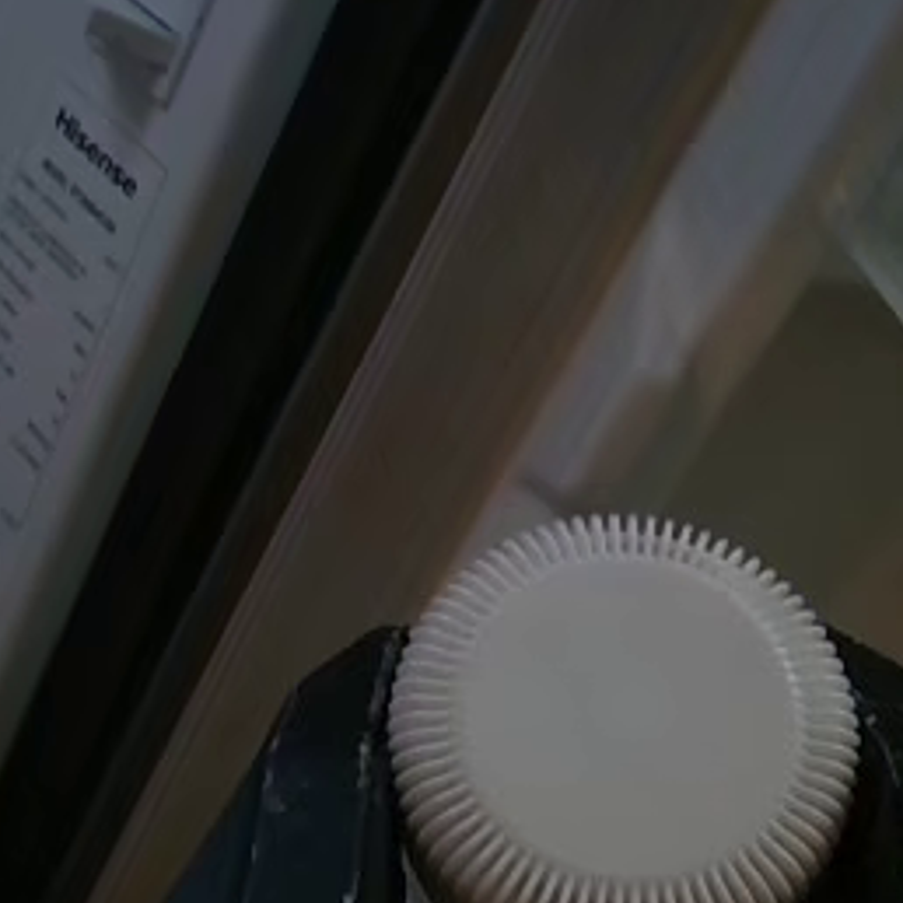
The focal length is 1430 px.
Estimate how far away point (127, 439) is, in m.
0.320
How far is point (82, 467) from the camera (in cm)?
32.3
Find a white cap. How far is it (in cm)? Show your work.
Location: (624, 708)
Edge pixels: (393, 757), (855, 757)
Span in pixels = 855 − 393 = 462 px
True span ≈ 2.7 cm
Distance from the camera = focal length × true span / span in pixels = 1430 × 2.7 / 462 = 8.4 cm
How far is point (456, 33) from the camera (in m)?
0.254
